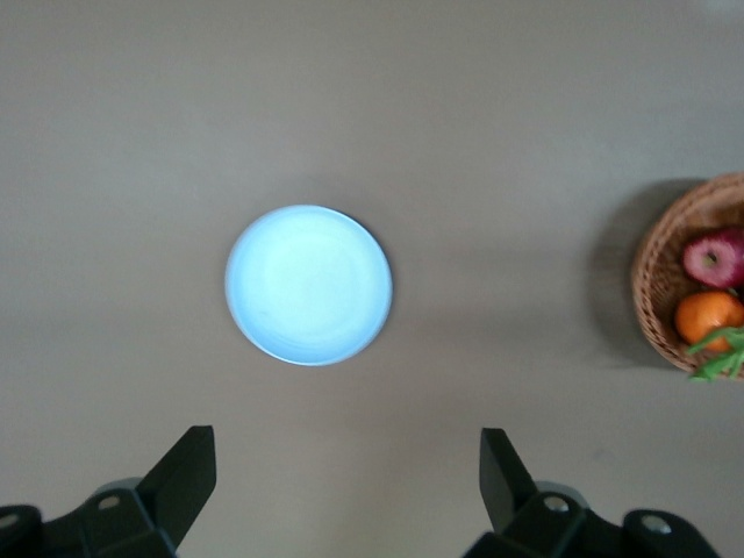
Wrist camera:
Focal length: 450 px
<question>The blue plate seen at (x=308, y=281) sits on which side of the fingers, left or right?</question>
<answer>left</answer>
<question>Camera frame question: should the TCP go up or down to point at the blue plate seen at (x=308, y=281)?</question>
<answer>up</answer>
<question>How far is it, along the gripper's heading, from the fingertips to the blue plate seen at (x=308, y=281)?</question>
<answer>16.1 inches</answer>
